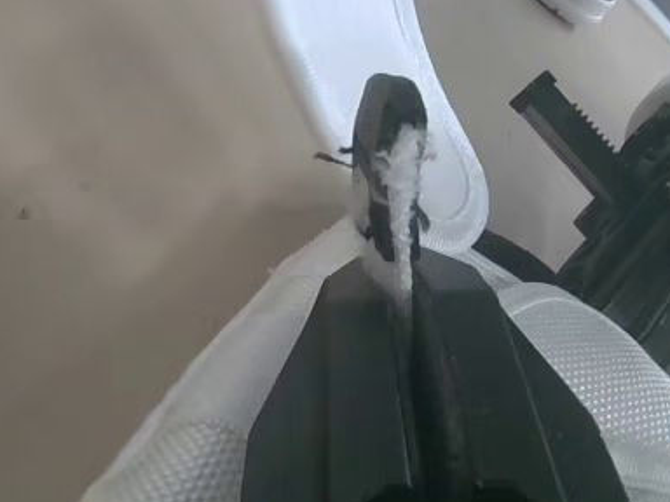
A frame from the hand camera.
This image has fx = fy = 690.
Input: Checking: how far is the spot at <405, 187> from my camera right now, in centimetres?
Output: It's about 7.8 centimeters away.
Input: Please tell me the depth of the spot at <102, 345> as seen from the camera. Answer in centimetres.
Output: Looks like 12.8 centimeters.
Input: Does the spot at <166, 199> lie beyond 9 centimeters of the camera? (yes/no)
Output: yes
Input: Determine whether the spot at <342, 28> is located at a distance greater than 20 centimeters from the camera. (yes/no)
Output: no
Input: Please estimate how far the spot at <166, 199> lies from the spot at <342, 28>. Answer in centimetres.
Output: My estimate is 5.6 centimeters.
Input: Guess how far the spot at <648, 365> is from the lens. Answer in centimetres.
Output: The depth is 12.1 centimeters.
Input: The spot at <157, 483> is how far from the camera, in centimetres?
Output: Around 7.1 centimeters.
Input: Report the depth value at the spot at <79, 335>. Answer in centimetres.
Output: 12.6 centimeters, roughly.
